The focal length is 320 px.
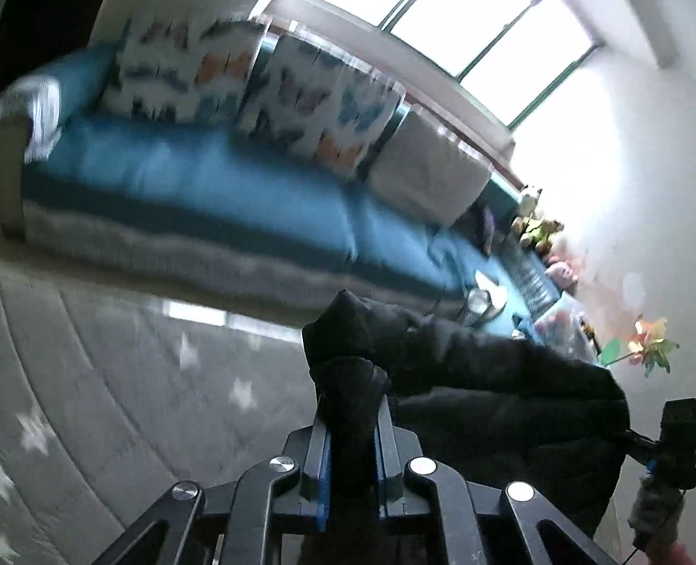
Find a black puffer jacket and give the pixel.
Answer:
[486, 390]

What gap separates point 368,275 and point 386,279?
0.09 m

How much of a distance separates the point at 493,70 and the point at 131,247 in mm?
3089

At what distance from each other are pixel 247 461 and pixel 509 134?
3325 millimetres

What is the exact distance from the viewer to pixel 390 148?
1.57 metres

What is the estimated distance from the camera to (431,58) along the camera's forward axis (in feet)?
7.02

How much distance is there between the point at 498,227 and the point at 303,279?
1607 millimetres

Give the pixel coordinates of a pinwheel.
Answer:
[652, 344]

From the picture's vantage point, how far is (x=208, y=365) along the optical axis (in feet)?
0.82

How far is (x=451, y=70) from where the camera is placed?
2.25 m

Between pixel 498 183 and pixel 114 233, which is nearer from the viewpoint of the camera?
pixel 114 233

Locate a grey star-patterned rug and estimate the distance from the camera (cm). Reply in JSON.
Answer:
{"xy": [95, 383], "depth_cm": 17.9}

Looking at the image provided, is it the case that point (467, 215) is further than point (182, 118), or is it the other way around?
point (467, 215)

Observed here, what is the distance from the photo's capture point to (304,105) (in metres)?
1.32

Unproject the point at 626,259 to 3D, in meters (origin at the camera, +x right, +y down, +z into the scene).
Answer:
(1.934, -0.225, 1.610)

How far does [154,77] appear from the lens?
1003 mm

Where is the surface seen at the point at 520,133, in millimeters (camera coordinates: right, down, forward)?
(1771, -1620, 2762)

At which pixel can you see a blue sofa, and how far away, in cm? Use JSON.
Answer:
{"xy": [188, 175], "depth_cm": 98.6}

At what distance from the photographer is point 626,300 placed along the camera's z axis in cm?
155.9

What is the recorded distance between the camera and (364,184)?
164.0 centimetres
